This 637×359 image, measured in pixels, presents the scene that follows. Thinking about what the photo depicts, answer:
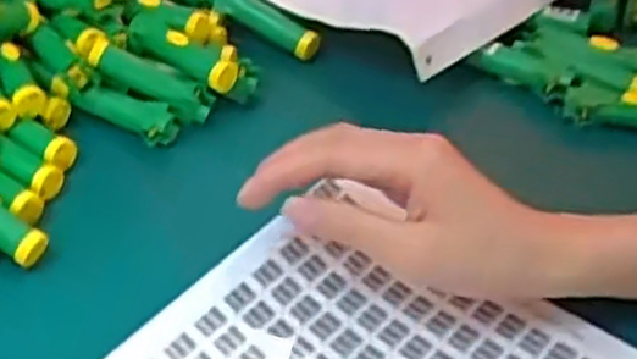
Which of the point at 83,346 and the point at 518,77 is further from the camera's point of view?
the point at 518,77

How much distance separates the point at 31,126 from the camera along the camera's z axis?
0.523 m

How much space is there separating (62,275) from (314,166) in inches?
6.24

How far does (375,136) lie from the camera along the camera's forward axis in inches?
16.86

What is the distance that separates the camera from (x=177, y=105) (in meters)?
0.544

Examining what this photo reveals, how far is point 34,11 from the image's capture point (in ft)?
1.832

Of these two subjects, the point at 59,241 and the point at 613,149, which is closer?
the point at 59,241

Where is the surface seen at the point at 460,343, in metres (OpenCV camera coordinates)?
(0.067, 0.078, 0.447)

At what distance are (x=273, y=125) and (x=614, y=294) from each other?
22.5 centimetres

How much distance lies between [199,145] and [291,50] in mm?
99

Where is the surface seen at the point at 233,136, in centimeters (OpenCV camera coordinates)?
(-5.2, -2.6, 55.6)

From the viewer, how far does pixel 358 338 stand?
0.445m

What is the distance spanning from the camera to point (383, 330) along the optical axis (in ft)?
1.472

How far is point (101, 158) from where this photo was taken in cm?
52.8

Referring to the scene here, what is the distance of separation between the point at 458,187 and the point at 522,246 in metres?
0.039

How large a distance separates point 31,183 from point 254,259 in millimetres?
136

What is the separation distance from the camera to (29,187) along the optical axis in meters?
0.493

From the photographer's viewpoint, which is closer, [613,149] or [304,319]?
[304,319]

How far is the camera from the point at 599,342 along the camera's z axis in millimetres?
442

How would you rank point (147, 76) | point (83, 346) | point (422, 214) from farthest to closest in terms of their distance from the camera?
1. point (147, 76)
2. point (83, 346)
3. point (422, 214)

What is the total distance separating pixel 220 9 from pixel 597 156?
10.05 inches

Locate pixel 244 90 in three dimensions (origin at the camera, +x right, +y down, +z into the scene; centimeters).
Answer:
(-4.5, -5.4, 56.1)

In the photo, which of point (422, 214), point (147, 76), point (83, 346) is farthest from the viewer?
point (147, 76)
